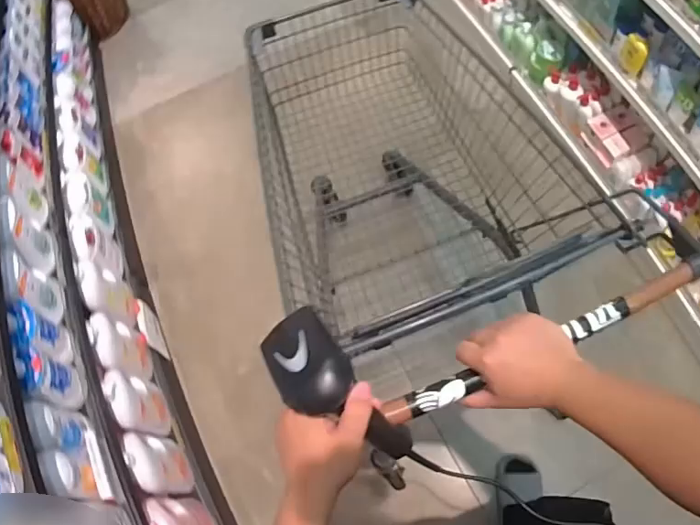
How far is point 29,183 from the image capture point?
1227 mm

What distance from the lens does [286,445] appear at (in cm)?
49.2

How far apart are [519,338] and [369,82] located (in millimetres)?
915

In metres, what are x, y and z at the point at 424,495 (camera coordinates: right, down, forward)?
(0.174, 0.613, 1.364)

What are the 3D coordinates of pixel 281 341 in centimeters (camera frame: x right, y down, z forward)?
(-6.3, 7.3, 50.9)

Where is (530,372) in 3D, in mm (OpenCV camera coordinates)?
(165, 106, 500)

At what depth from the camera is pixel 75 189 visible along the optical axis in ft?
4.694

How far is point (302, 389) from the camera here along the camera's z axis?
47.8cm

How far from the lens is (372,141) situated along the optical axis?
1.292 m

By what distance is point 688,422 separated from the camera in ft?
1.244

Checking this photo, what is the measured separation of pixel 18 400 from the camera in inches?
31.53

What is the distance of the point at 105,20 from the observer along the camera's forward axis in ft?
6.497

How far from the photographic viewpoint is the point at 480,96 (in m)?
0.958
